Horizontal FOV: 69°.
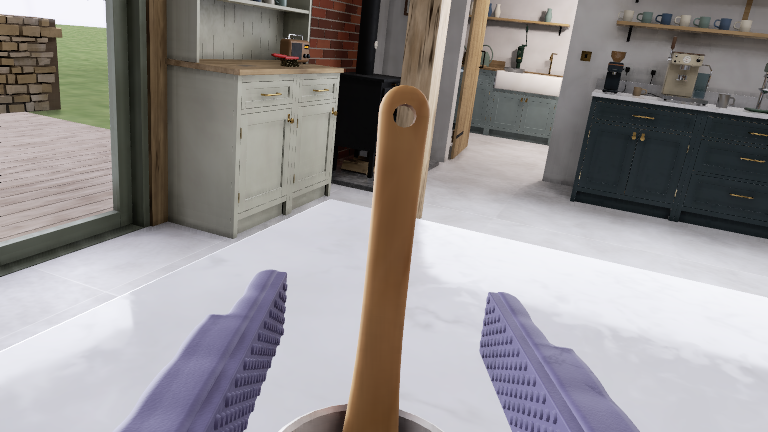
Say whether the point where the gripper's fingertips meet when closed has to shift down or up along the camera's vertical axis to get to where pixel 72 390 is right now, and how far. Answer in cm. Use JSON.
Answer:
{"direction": "down", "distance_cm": 7.2}

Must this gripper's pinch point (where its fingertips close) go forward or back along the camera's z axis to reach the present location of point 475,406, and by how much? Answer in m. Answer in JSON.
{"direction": "forward", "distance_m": 0.168}

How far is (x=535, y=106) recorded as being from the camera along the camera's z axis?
7.589m

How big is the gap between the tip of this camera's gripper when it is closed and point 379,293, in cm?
0.8

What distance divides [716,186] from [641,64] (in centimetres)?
126.1

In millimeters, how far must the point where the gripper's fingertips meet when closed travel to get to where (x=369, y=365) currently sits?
21

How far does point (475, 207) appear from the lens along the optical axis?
427.0 cm

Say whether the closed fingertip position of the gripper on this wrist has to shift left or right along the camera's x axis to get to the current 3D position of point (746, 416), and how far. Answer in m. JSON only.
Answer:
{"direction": "right", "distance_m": 0.257}

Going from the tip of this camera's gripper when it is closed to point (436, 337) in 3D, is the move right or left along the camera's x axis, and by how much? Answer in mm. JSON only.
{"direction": "right", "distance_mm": 42}

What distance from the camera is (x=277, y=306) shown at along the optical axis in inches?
7.14

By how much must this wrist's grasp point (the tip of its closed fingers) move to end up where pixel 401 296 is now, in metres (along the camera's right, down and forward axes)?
(0.006, -0.006, -0.001)

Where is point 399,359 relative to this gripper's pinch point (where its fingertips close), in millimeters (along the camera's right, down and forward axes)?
(5, 18, 3)

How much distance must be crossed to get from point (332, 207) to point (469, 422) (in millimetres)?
449

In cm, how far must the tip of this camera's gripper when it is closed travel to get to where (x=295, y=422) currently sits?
5.4

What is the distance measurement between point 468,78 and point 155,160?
3733 mm

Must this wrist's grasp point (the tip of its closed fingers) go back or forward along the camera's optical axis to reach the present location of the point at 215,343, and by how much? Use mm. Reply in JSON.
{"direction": "back", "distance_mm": 67}

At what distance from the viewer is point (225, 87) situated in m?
2.883

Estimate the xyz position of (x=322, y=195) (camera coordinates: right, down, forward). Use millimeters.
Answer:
(-450, -150, 4092)

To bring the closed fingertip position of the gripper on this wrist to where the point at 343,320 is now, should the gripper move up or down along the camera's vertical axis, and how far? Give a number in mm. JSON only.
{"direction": "down", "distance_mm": 52}

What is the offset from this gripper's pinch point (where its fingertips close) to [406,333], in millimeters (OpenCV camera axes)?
(18, 61, 251)
